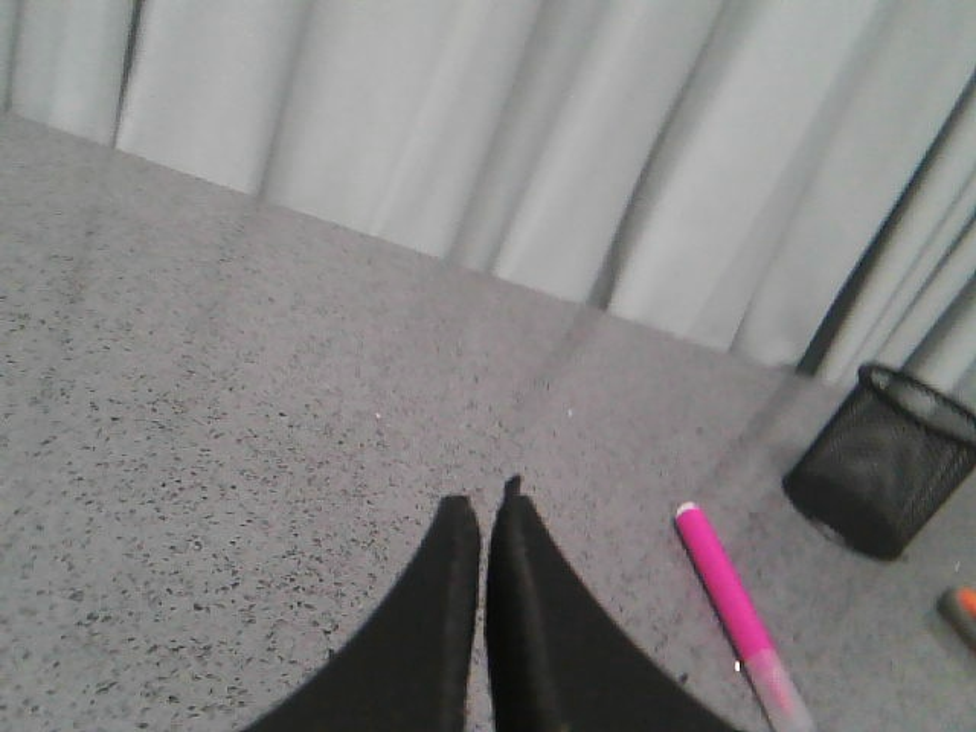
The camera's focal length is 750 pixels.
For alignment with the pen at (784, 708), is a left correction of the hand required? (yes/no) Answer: No.
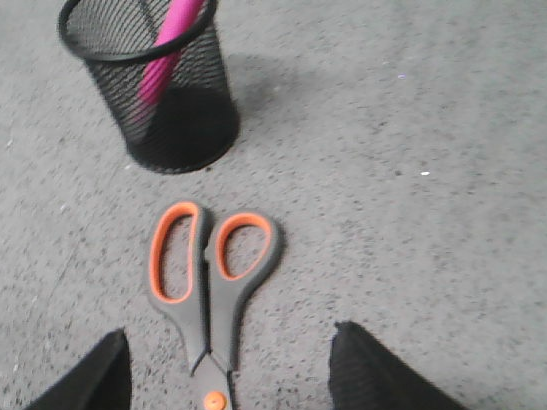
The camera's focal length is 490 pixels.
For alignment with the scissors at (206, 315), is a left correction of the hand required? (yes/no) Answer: Yes.
